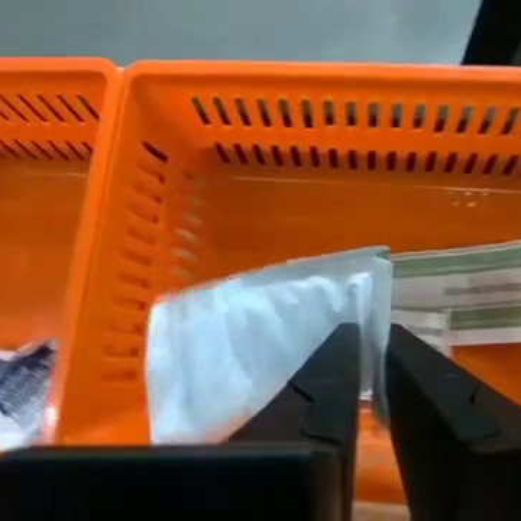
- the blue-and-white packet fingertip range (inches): 6.0
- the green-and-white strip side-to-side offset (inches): 1.4 to the right
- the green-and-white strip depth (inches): 6.3
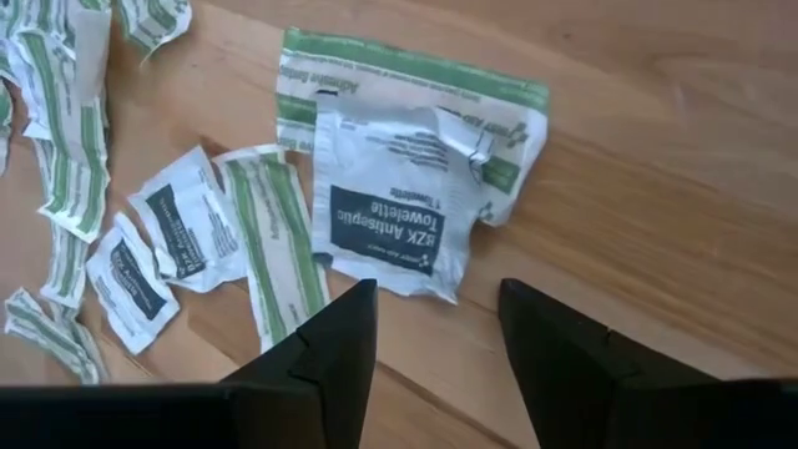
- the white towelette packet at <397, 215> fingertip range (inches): 1.0
